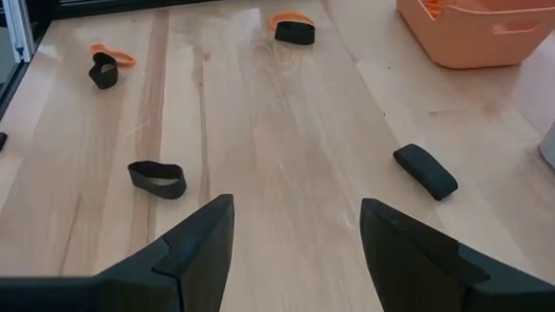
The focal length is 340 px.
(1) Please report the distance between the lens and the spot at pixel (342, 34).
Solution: Somewhere near 0.463 m.
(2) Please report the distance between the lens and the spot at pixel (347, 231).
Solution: Somewhere near 0.277 m.
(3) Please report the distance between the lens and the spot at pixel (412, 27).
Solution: Somewhere near 0.447 m.
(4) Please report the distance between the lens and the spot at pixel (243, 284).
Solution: Somewhere near 0.252 m.
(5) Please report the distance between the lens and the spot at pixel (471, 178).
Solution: Somewhere near 0.307 m.
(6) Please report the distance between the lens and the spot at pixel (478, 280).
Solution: Somewhere near 0.060 m.
